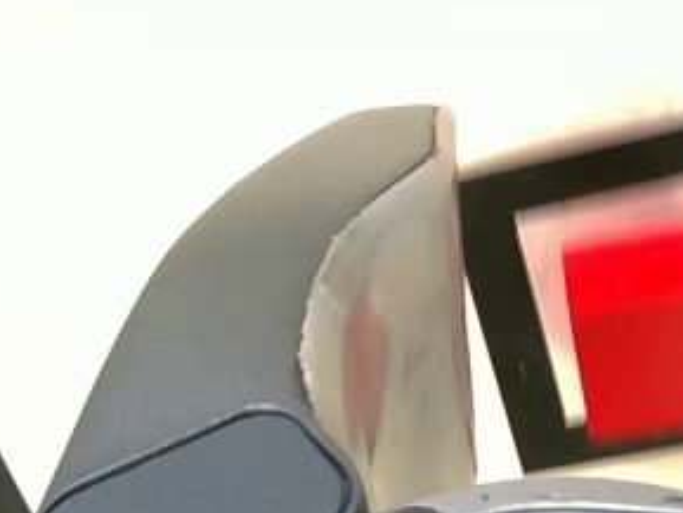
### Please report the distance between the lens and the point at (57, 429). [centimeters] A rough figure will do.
32 centimeters

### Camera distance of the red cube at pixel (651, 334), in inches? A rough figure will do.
9 inches

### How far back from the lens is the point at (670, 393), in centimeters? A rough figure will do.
24 centimeters

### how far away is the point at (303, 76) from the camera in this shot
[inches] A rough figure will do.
10 inches

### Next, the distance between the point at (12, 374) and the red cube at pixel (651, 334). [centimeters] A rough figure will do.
20 centimeters

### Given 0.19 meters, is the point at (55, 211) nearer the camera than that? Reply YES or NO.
NO

